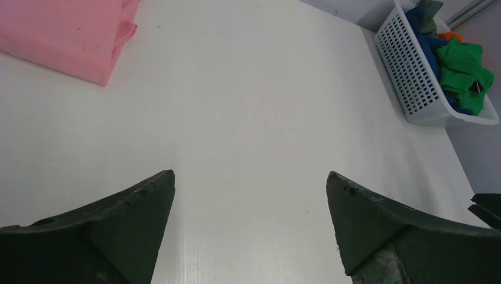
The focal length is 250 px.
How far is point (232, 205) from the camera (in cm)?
32.7
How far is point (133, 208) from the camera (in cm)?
10.0
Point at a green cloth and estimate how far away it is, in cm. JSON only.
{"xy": [467, 79], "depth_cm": 55.1}
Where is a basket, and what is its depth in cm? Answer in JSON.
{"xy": [428, 110], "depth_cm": 56.1}
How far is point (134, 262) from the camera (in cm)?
10.1
